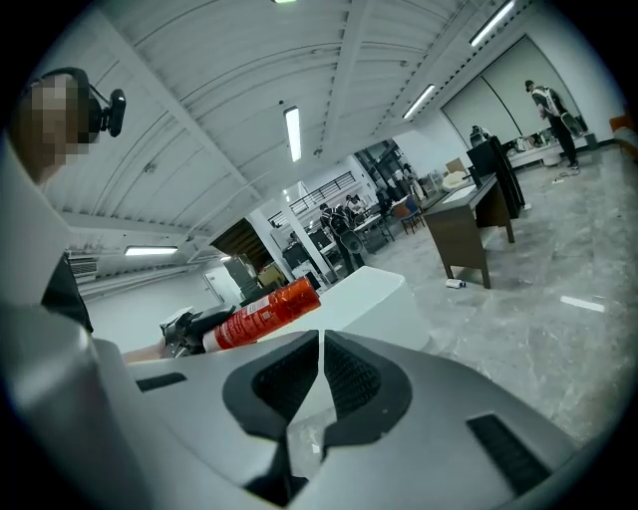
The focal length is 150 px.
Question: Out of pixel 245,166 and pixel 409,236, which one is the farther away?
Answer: That would be pixel 409,236.

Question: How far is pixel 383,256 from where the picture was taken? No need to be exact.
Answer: About 3.1 metres from the camera.

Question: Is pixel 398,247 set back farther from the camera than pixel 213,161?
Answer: yes

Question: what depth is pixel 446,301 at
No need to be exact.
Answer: 1.1 metres, roughly.

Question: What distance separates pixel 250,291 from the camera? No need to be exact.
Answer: Roughly 3.6 metres from the viewpoint.

